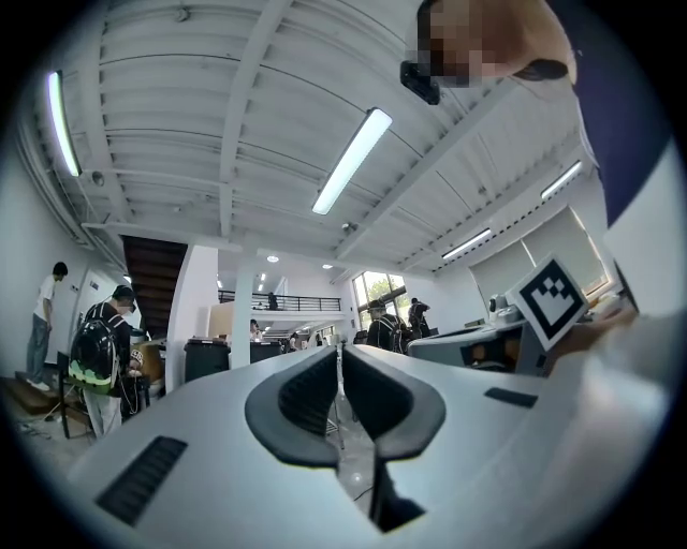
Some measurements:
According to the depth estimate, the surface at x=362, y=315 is 16.3 ft from the camera.
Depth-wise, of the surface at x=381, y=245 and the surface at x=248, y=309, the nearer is the surface at x=248, y=309.
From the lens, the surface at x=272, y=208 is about 6.2 ft away.
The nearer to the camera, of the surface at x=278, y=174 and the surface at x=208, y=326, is the surface at x=278, y=174.
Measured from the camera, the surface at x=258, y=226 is 7.0 ft away.
